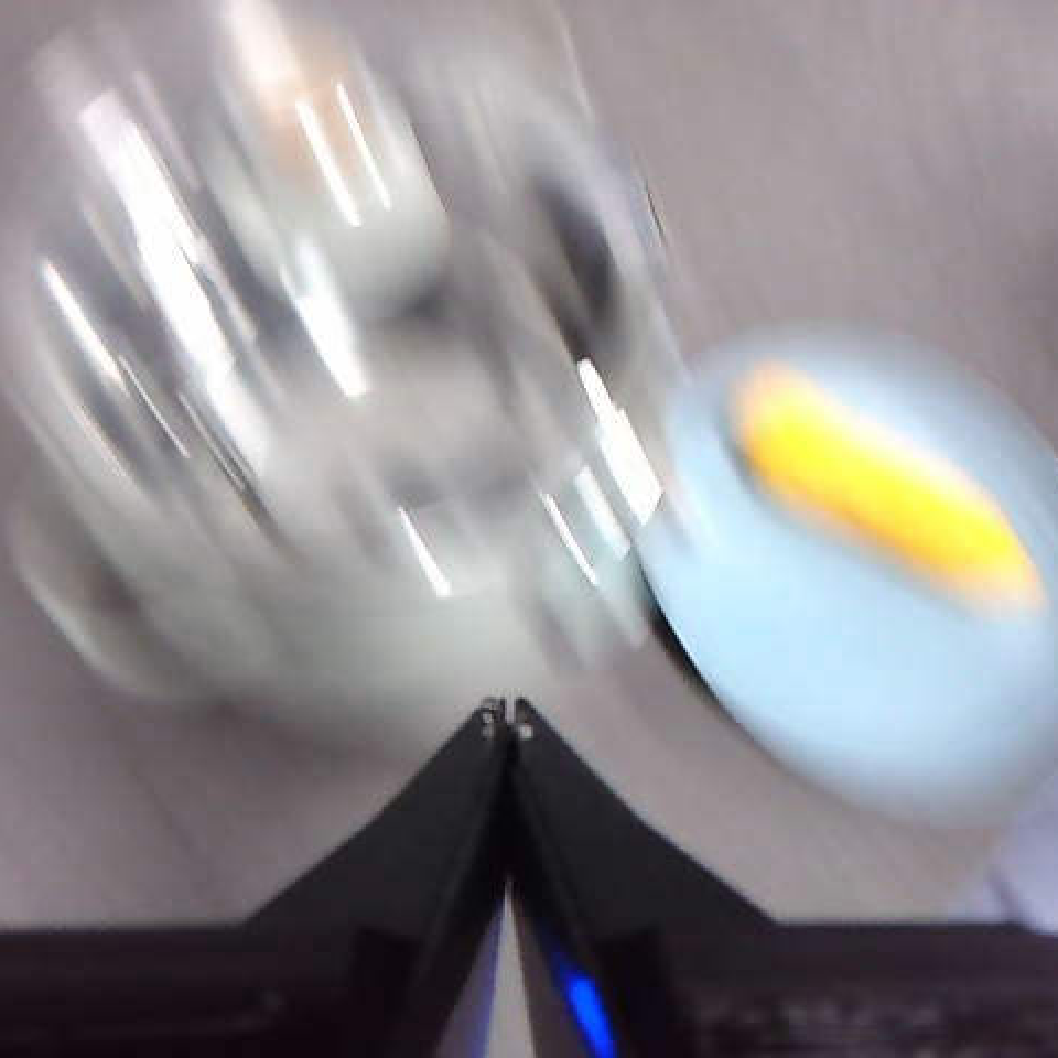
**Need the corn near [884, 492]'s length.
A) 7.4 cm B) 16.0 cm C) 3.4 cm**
B

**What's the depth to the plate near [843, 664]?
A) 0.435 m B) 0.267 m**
A

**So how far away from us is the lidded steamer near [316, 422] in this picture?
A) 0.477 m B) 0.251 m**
A

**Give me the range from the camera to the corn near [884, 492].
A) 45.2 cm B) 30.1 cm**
A

